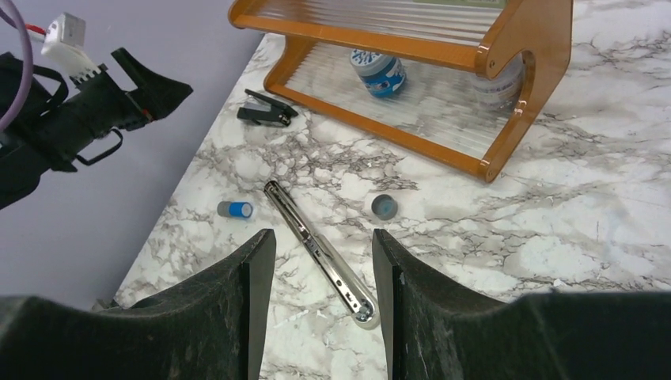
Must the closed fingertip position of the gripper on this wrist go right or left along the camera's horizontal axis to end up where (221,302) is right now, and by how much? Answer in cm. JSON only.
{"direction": "left", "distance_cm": 2.1}

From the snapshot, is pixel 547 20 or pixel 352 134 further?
pixel 352 134

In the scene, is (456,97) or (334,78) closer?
(456,97)

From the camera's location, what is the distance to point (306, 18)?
1.649ft

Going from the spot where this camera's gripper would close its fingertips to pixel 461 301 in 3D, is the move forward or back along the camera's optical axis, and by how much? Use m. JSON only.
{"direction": "back", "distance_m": 0.078}

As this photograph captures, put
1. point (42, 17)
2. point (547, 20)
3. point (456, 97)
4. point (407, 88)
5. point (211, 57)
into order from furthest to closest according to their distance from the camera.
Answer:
point (211, 57) > point (42, 17) > point (407, 88) > point (456, 97) > point (547, 20)

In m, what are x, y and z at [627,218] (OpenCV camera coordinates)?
(0.281, 0.025, 0.329)

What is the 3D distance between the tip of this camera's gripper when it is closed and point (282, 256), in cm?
39.4

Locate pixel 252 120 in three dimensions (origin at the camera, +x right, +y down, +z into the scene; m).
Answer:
(-0.170, -0.144, 0.692)

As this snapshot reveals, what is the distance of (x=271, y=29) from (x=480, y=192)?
38.5cm

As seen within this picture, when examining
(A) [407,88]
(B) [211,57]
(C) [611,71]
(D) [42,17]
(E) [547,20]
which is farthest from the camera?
(B) [211,57]

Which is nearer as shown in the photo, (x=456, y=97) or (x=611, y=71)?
(x=611, y=71)

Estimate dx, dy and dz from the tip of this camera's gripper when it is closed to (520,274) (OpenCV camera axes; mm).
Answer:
(195, 67, 205)

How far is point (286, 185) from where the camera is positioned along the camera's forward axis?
588mm

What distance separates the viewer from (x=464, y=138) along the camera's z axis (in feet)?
1.461

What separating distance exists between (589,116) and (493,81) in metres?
0.116

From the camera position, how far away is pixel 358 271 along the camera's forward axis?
45.0 cm

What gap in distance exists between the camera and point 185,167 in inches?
32.33

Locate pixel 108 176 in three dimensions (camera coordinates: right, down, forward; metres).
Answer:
(-0.470, -0.033, 0.697)

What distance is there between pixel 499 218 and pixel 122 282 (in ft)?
2.546

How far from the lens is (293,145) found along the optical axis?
0.625m

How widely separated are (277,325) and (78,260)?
0.487 m

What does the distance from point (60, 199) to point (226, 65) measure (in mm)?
462

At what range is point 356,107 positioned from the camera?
58.0 cm

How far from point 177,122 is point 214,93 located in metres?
0.118

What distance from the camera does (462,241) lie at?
0.399 meters

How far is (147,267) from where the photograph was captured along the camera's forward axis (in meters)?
0.692
